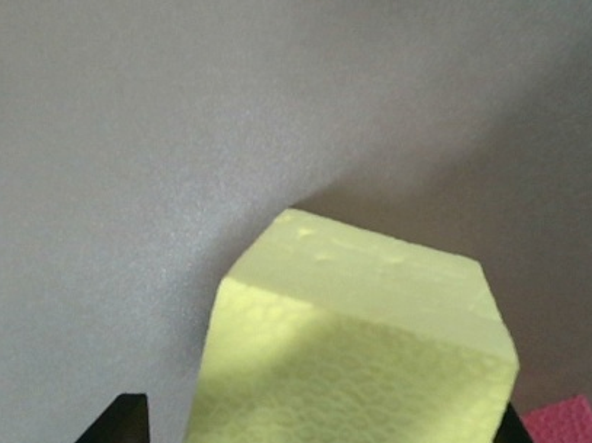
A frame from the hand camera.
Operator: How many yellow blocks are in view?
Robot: There is one yellow block.
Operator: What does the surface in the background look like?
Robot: Plain, smooth and grey
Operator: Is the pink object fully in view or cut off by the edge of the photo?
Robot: Cut off by the edge
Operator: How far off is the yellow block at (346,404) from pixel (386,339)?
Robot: around 16 mm
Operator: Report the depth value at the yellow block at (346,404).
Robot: around 111 mm
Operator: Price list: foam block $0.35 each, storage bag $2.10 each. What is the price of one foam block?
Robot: $0.35
